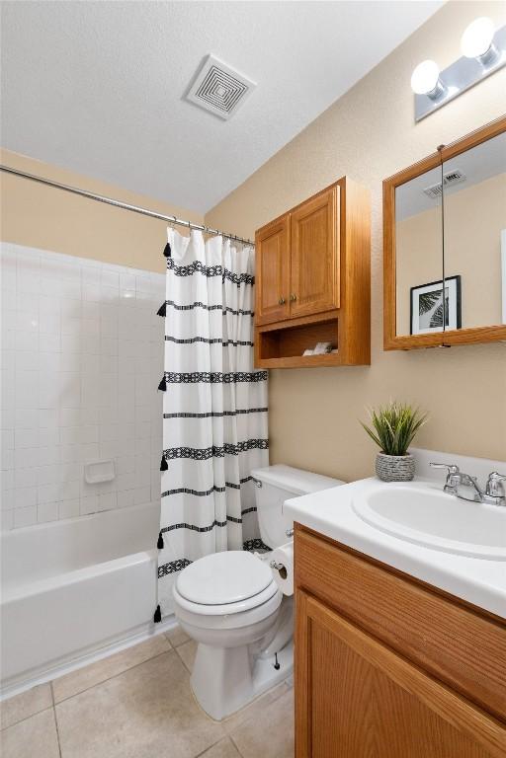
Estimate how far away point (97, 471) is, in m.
2.13
